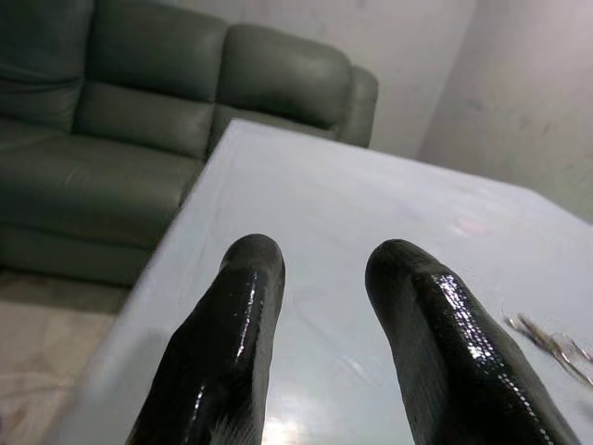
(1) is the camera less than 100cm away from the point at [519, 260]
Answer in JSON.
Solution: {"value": true}
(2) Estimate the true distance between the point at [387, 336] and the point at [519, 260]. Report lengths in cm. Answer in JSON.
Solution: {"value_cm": 43.7}
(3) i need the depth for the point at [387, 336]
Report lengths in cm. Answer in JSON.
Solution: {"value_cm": 9.3}
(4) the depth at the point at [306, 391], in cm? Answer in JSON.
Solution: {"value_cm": 18.5}
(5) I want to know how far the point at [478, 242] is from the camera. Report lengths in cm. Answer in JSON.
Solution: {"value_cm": 47.7}
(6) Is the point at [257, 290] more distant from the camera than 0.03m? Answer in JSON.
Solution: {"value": true}
